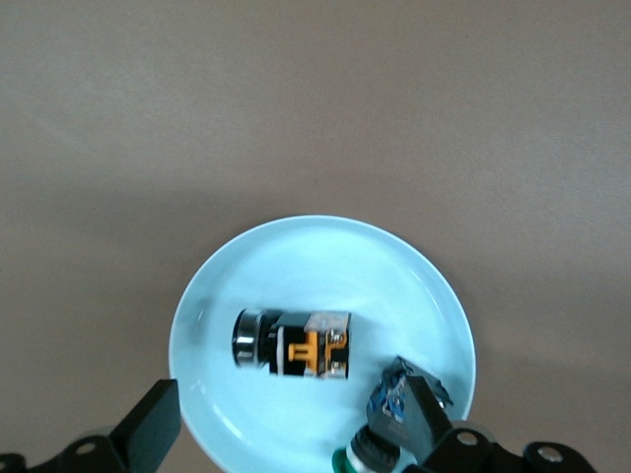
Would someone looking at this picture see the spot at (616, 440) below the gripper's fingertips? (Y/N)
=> Y.
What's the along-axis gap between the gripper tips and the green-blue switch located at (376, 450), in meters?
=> Roughly 0.050 m.
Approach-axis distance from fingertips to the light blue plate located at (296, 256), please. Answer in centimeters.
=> I'd say 7.7 cm.
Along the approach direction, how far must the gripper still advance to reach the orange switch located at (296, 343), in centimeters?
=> Close to 4.6 cm.
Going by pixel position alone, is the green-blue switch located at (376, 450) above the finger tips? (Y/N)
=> N.
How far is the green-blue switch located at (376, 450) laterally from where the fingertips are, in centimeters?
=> Approximately 4.4 cm to the right.
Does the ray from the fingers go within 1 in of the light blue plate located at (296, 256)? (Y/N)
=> N.
